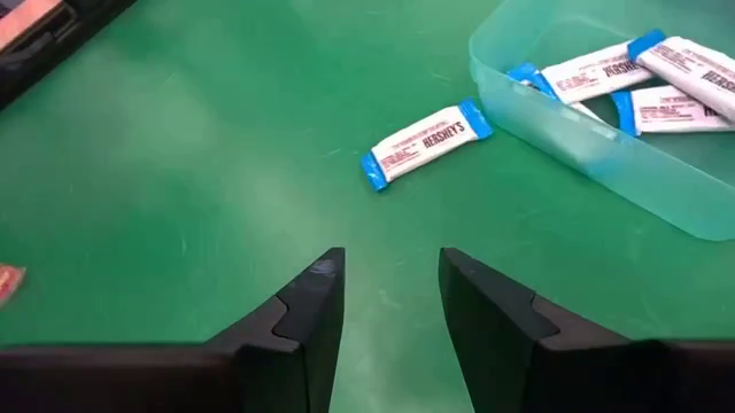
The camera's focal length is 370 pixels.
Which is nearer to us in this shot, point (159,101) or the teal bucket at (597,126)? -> teal bucket at (597,126)
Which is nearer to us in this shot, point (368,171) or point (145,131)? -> point (368,171)
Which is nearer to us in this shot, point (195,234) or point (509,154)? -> point (509,154)
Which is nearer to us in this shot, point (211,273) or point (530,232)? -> point (530,232)
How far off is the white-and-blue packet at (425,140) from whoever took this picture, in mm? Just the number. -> 271
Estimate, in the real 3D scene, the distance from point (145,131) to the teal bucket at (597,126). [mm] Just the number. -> 382
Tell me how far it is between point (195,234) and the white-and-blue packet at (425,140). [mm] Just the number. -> 199
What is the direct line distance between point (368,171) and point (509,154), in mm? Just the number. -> 100
